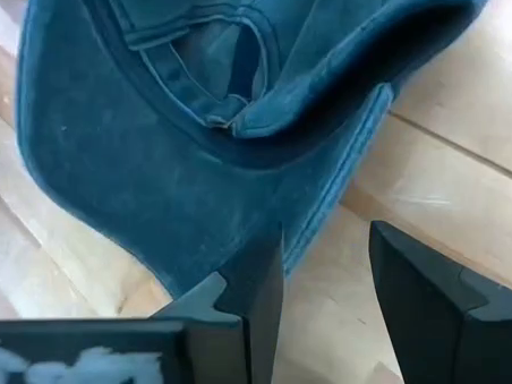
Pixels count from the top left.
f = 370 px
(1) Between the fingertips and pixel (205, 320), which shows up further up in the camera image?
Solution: the fingertips
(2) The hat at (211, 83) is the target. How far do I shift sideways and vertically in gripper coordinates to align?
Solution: left by 5.4 cm, up by 3.6 cm
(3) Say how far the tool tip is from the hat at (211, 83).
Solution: roughly 11.4 cm
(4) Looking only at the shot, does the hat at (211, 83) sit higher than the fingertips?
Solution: yes
